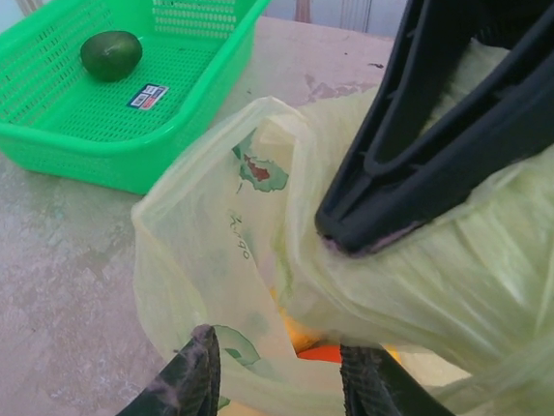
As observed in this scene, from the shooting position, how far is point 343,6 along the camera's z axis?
64.8 cm

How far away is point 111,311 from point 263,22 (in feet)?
1.733

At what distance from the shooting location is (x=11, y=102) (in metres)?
0.424

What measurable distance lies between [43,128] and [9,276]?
20.9cm

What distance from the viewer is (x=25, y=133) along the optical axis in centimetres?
31.0

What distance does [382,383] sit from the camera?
6.9 centimetres

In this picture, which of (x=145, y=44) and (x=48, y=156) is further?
(x=145, y=44)

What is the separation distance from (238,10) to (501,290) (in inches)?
22.06

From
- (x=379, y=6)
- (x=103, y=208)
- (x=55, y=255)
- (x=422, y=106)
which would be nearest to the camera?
(x=422, y=106)

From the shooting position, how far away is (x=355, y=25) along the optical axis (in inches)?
26.11

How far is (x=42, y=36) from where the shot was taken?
17.76 inches

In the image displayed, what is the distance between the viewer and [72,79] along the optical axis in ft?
1.633

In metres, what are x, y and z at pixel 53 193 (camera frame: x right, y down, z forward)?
(-0.237, -0.015, 0.395)

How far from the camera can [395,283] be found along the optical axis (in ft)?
0.259

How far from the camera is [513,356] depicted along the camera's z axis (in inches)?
2.91

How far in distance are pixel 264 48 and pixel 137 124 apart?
24.0cm

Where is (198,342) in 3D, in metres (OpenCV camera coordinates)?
(-0.018, 0.031, 0.086)

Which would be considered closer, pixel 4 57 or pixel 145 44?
pixel 4 57

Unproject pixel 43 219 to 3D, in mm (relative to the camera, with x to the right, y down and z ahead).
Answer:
(-236, 11, 374)

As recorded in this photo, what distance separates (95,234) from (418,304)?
0.349 metres

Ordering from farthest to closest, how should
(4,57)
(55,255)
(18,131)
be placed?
(4,57) → (55,255) → (18,131)

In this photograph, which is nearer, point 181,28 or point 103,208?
point 103,208

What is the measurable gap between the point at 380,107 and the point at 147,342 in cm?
27.7
